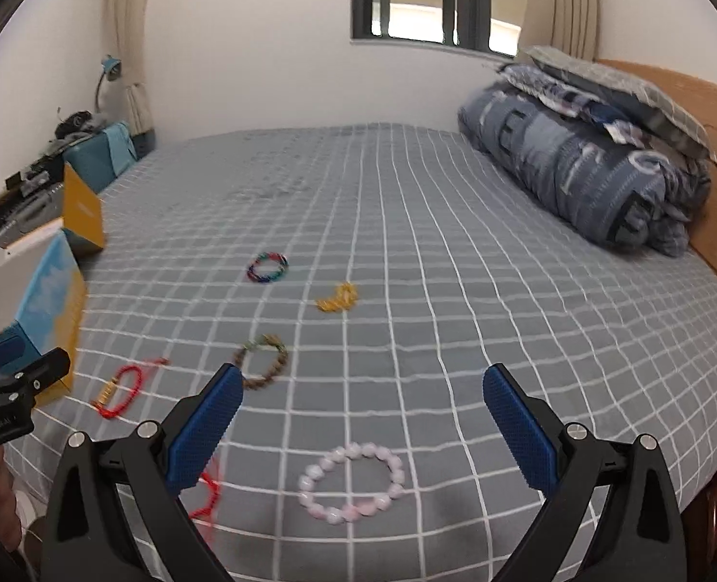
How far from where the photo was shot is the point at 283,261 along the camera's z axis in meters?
0.419

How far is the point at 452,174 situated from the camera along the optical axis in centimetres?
80.7

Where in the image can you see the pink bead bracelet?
(351, 483)

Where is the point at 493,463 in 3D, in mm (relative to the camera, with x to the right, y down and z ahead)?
(108, 141, 193)

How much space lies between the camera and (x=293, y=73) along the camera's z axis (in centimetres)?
95.1

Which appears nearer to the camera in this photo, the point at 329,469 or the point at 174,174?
the point at 329,469

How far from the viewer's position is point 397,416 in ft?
0.786

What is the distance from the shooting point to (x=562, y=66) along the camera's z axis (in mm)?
526

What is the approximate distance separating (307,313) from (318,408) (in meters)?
0.123

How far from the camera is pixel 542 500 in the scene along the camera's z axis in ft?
0.511

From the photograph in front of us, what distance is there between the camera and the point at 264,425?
0.735 feet

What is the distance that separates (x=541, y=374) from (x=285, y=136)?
1147 millimetres

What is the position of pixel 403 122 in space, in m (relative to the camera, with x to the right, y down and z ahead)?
(0.187, -0.705, 1.094)

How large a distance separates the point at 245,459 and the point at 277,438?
3.3 centimetres

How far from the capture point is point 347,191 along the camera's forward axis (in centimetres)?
68.3

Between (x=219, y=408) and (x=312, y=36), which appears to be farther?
(x=312, y=36)

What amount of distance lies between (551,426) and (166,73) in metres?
1.608

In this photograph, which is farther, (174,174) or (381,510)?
(174,174)
